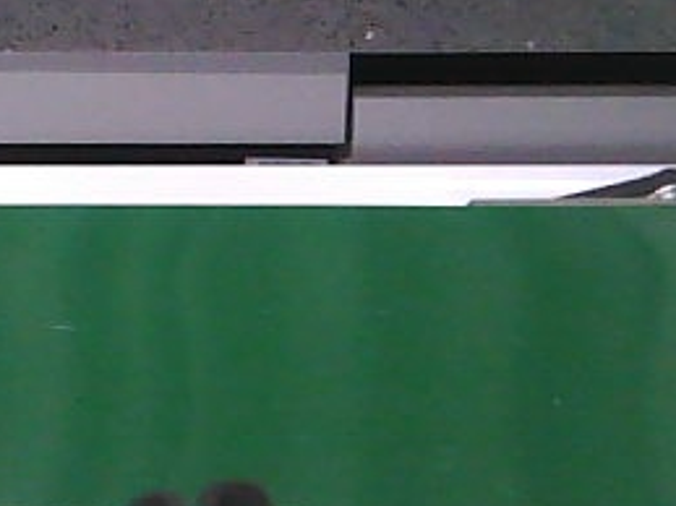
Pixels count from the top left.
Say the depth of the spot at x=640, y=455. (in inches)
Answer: Looks like 12.0 inches.
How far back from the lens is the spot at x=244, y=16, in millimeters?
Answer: Depth: 557 millimeters.
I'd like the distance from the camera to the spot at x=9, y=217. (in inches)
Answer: The spot at x=9, y=217 sits about 15.6 inches away.
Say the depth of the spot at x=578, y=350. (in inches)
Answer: It's about 13.5 inches away.
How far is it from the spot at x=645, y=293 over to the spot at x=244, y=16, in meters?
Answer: My estimate is 0.253 meters.
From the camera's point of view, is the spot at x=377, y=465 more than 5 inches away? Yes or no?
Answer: yes
